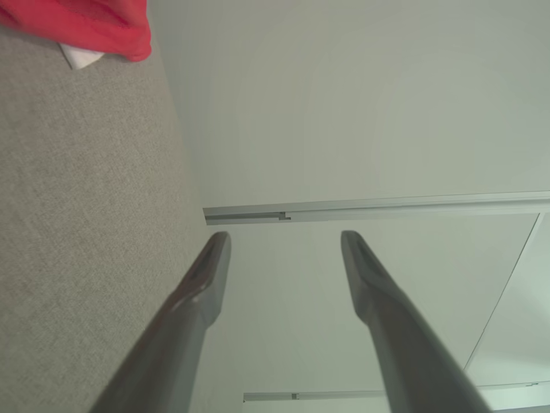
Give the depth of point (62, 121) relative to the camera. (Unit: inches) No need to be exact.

It's roughly 7 in from the lens.

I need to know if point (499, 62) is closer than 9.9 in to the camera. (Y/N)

N

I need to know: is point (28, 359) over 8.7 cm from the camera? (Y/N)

Y

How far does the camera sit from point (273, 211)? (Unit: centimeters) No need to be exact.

80 cm from the camera.

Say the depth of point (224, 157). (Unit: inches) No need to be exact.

I'd estimate 28 in.

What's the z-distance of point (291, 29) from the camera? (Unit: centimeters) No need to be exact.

Maybe 57 cm.

